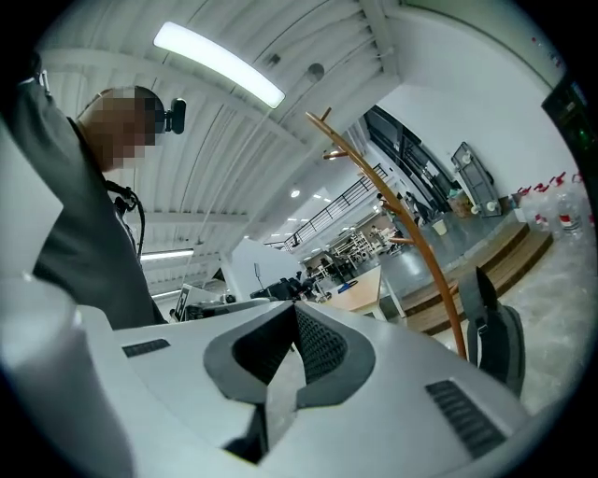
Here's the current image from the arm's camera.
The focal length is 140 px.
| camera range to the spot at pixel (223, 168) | 1.8 meters |
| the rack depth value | 0.4 meters |
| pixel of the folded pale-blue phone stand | not in frame |
